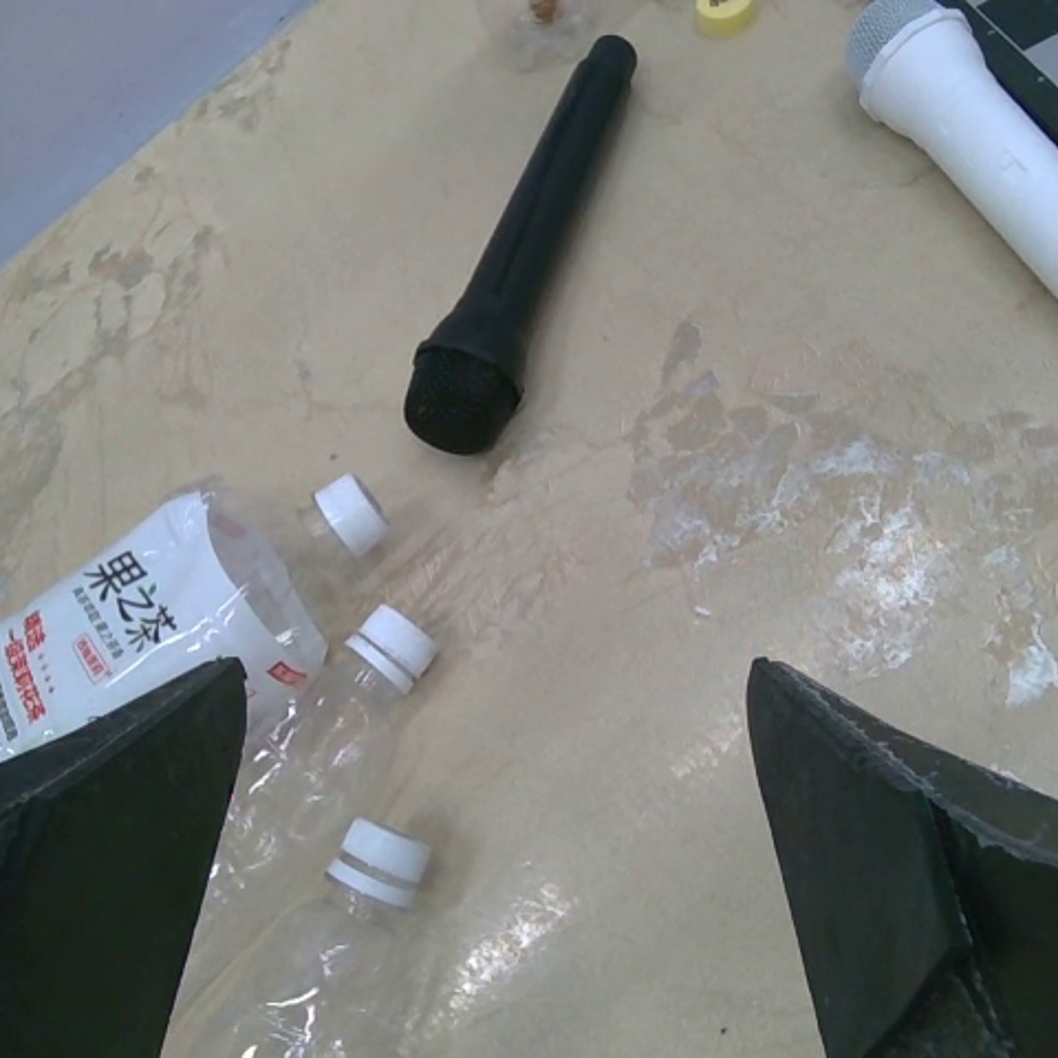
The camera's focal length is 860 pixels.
**Which way, right or left, should the view swing so the shot moves off the white microphone and onto the white cap at pixel (382, 865)?**
left

**Which half of the photo, right or left, would you crop off to keep the bottle at pixel (309, 992)?**
right

**Going by the picture, should the white microphone be shifted right or left to make it more off-centre?**
right

**If you crop this photo from the top edge downward, is the white microphone the last of the two to be cut away, compared with the white cap at pixel (382, 865)?**
no

**Which half of a mirrored copy of this photo contains the bottle at pixel (309, 992), right or left?**
right

